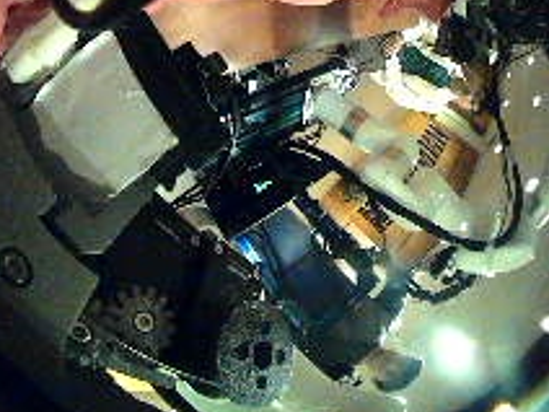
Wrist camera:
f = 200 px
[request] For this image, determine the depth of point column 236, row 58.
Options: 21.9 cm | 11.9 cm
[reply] 21.9 cm
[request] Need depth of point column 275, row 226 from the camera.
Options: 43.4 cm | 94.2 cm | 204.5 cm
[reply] 94.2 cm
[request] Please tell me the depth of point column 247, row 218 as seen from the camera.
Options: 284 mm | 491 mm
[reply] 491 mm
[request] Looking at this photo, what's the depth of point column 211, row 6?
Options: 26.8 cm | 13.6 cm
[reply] 13.6 cm
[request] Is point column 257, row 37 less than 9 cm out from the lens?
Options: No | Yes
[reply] No
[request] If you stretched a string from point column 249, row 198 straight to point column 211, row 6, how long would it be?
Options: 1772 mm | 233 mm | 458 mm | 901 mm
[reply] 458 mm
